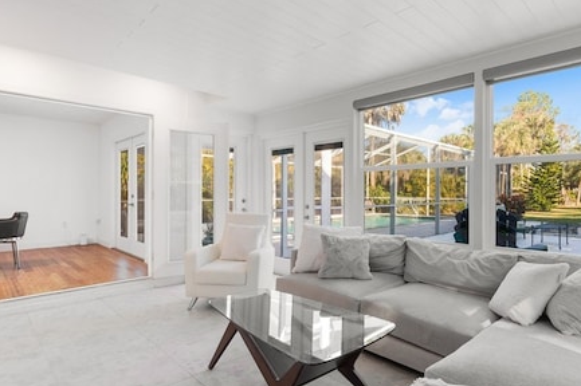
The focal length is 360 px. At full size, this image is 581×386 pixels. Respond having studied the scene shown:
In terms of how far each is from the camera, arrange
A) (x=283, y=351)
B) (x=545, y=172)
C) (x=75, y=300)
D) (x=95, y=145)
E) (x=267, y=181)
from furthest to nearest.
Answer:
(x=95, y=145) → (x=267, y=181) → (x=75, y=300) → (x=545, y=172) → (x=283, y=351)

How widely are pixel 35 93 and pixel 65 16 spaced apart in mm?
1391

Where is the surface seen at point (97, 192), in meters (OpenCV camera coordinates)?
(-3.79, -0.01, 7.75)

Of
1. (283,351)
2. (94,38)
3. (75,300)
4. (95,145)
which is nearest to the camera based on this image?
(283,351)

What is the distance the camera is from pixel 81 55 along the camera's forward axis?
11.9 feet

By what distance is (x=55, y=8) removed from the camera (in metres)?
2.71

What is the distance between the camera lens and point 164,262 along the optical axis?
4.69 metres

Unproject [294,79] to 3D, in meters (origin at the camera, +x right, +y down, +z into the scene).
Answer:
(0.07, -1.26, 4.00)

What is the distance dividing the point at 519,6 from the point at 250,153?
4.24 meters

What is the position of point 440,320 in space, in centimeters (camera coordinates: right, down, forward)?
(91, 77, 202)

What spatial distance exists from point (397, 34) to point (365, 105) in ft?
4.41

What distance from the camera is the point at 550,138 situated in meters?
2.66

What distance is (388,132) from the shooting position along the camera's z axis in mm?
3972

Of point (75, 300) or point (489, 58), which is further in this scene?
point (75, 300)

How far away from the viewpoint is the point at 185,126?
492 centimetres

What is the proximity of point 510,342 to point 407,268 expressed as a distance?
1320mm

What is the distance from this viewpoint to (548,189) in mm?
2678

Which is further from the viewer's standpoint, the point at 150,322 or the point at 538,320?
the point at 150,322

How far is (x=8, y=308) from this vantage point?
12.5 feet

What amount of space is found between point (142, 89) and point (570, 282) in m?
4.68

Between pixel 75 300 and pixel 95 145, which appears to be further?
pixel 95 145

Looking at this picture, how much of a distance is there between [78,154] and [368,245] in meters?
6.59

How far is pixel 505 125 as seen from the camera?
2.92 meters
